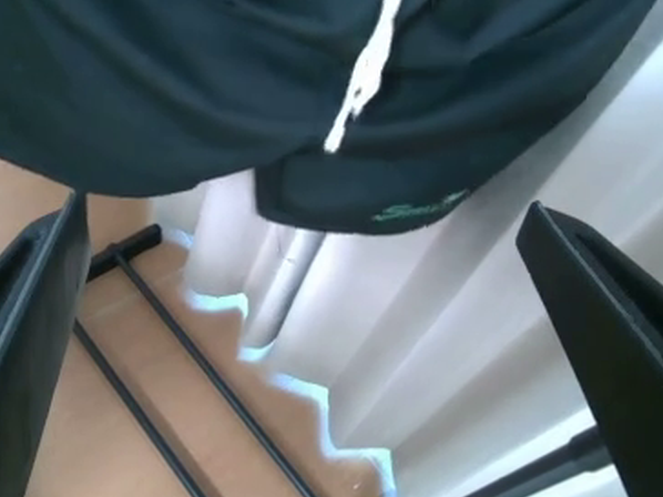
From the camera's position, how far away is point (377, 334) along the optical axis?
38.17 inches

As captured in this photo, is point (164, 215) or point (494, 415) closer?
point (494, 415)

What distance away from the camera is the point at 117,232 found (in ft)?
4.419

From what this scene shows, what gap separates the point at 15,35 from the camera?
43.9 centimetres

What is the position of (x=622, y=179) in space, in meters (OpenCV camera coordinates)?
(0.264, -0.063, 0.572)

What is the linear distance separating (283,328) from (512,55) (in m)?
0.707

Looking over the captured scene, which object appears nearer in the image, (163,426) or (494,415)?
(494,415)

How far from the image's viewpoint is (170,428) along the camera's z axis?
111.5 centimetres

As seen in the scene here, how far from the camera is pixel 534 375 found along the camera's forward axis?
775 mm

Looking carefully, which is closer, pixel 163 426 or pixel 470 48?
pixel 470 48

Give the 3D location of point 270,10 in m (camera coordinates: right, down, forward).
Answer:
(-0.044, -0.171, 0.419)

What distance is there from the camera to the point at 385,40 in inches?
17.37

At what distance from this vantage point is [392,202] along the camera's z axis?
0.617m

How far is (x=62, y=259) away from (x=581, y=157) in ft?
1.689

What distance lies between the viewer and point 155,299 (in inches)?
49.39

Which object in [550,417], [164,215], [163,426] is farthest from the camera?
[164,215]

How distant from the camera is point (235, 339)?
1.273 metres

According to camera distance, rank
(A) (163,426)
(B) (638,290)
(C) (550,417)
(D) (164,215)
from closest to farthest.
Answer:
(B) (638,290) → (C) (550,417) → (A) (163,426) → (D) (164,215)

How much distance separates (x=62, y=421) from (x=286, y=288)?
1.657ft

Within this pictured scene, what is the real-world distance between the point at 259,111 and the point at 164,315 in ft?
2.698

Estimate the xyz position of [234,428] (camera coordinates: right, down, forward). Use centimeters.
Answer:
(-19.5, 36.0, 115.6)

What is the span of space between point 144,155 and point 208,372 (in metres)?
0.754

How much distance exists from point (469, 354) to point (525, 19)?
51.4cm
